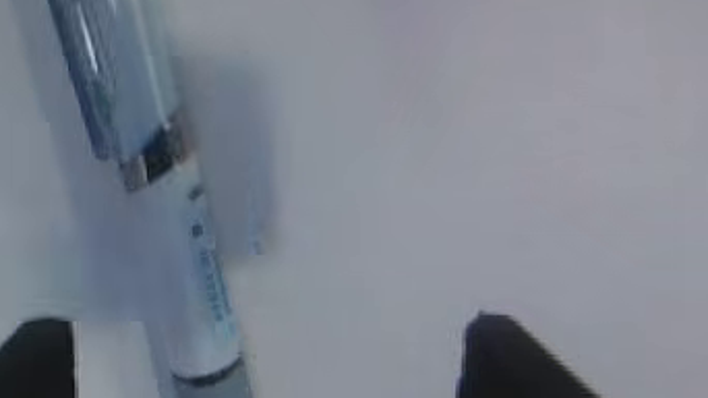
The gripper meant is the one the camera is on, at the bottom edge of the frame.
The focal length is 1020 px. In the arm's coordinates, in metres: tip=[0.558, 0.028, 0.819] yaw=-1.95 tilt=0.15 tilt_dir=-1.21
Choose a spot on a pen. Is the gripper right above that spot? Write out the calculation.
Pen: at (141, 102)
Where the gripper would land: (238, 258)
Error right in the image ~ -0.014 m
Error up in the image ~ 0.028 m
Image right, in the arm's axes = (cos(yaw), sin(yaw)) = (cos(-1.95), sin(-1.95)) = (-0.370, -0.929)
Image up, in the arm's axes = (-sin(yaw), cos(yaw)) = (0.929, -0.370)
Move = error right * image right + error up * image up = -0.014 * (-0.370, -0.929) + 0.028 * (0.929, -0.370) = (0.031, 0.003) m
Goal = tip + move = (0.558, 0.028) + (0.031, 0.003) = (0.589, 0.031) m
Length of the move = sqrt(0.031**2 + 0.003**2) = 0.031 m
Lined up (within 0.02 m)? 0.031 >= 0.02, so no
